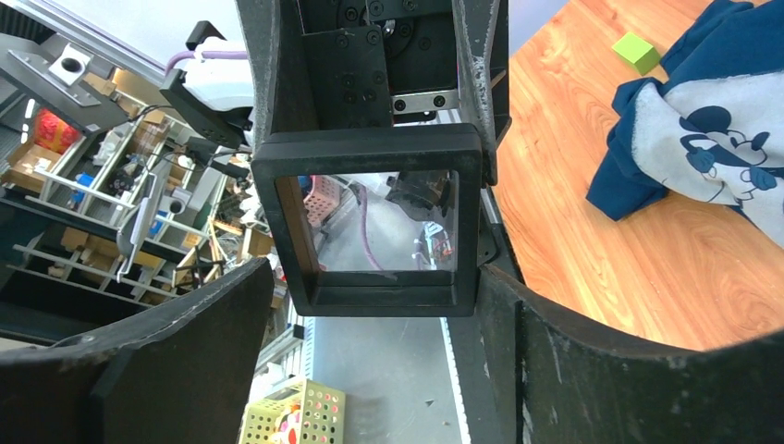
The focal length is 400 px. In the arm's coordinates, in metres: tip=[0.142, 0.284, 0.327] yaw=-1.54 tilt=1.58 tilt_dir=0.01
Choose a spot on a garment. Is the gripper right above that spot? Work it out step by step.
Garment: at (695, 139)
Where the gripper would land: (372, 267)
Error right in the picture: about 0.113 m
Error up in the picture: about 0.165 m
Picture right, in the arm's axes = (cos(yaw), sin(yaw)) = (cos(-1.54), sin(-1.54)) = (0.031, -1.000)
Picture up, in the arm's axes = (-sin(yaw), cos(yaw)) = (1.000, 0.031)
Move = error right * picture right + error up * picture up = 0.113 * (0.031, -1.000) + 0.165 * (1.000, 0.031) = (0.169, -0.108) m
Target = tip + move = (0.142, 0.284) + (0.169, -0.108) = (0.311, 0.176) m
Distance to move = sqrt(0.169^2 + (-0.108)^2) = 0.201 m
Lined up (within 0.02 m)? 0.201 >= 0.02, so no
